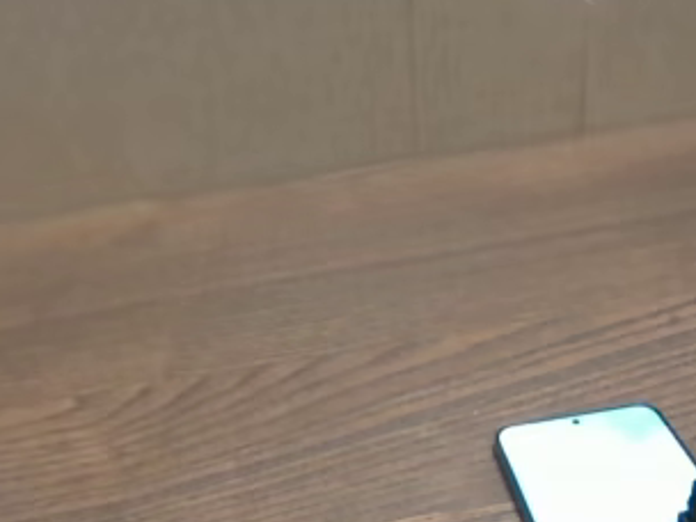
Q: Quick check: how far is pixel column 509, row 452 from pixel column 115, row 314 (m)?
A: 0.259 meters
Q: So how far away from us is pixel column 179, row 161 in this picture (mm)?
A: Maybe 607 millimeters.
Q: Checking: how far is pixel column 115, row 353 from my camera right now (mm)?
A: The camera is 425 millimeters from pixel column 115, row 353.
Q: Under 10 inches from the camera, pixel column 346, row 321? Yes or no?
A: no
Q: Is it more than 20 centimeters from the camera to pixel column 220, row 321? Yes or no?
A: yes
